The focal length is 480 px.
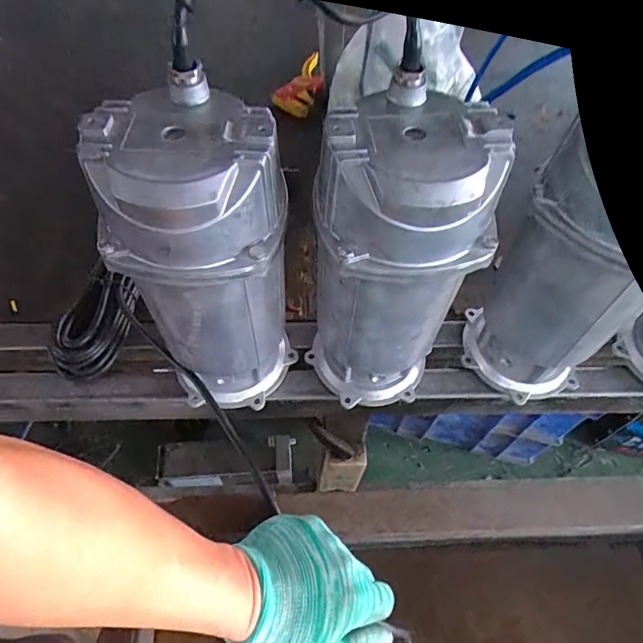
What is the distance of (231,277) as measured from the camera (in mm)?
324

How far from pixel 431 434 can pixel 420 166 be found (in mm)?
1090

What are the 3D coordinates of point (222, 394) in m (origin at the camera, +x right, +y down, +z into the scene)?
(-0.105, 0.077, 0.504)

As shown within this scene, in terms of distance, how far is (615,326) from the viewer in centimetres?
41.5

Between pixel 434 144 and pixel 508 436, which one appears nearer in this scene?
pixel 434 144

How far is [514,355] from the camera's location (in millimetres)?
507

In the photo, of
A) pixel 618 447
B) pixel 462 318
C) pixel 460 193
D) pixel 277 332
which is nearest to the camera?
pixel 460 193

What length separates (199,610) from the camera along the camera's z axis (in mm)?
291

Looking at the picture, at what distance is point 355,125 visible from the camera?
1.017ft

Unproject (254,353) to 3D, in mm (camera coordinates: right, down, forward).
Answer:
(-60, 29, 435)

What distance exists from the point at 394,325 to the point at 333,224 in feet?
0.335

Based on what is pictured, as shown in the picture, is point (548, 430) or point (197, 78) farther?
point (548, 430)

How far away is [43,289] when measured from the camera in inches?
22.85

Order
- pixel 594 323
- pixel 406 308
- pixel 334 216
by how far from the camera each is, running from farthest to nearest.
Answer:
pixel 594 323 > pixel 406 308 > pixel 334 216

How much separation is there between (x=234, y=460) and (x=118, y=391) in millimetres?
764

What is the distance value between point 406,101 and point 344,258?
0.377 ft

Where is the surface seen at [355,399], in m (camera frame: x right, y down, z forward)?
(0.036, 0.084, 0.517)

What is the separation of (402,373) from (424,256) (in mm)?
220

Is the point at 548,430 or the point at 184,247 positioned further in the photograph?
the point at 548,430

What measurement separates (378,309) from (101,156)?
21.7cm

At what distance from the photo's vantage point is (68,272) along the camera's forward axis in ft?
1.777

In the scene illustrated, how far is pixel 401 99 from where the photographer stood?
0.324 m

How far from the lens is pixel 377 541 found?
457 mm
